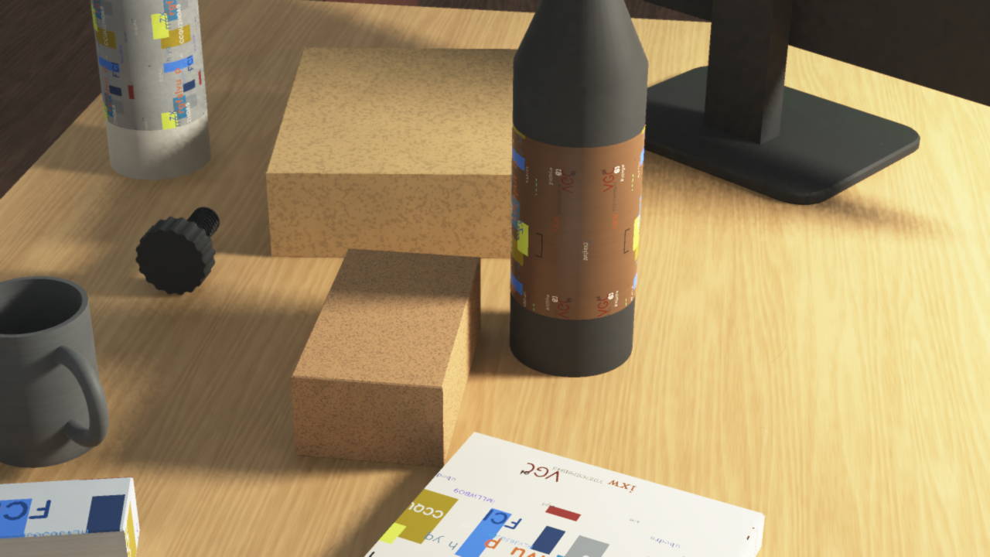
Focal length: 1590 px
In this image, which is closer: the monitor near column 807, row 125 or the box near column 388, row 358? box
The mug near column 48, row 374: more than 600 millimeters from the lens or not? yes
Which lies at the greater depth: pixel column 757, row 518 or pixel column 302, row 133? pixel column 302, row 133
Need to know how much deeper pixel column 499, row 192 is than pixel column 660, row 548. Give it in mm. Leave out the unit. 279
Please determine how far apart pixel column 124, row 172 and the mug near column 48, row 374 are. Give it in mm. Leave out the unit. 374
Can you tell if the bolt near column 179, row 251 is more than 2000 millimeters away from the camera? no
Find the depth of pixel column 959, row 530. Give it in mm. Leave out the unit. 825
